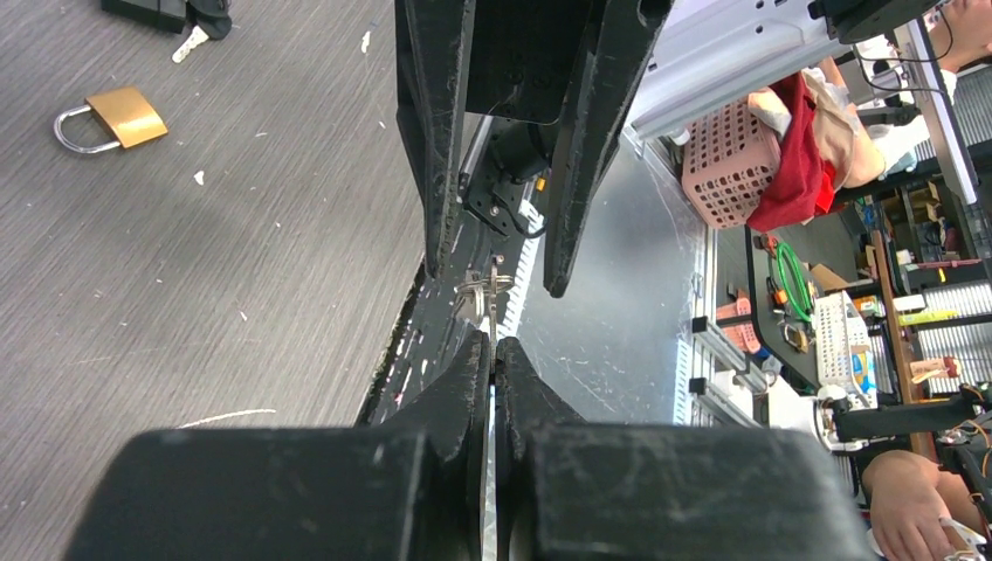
Q: How wide must the gripper open to fit around the brass padlock at (125, 113)? Tell me briefly.
A: That'd be about 3.5 centimeters.
Q: Give me the depth of the key at (198, 37). Tell me briefly.
A: The key at (198, 37) sits about 38.9 centimeters away.
Q: Estimate depth: the brass padlock at (125, 113). Tell me briefly.
A: I'd estimate 33.2 centimeters.
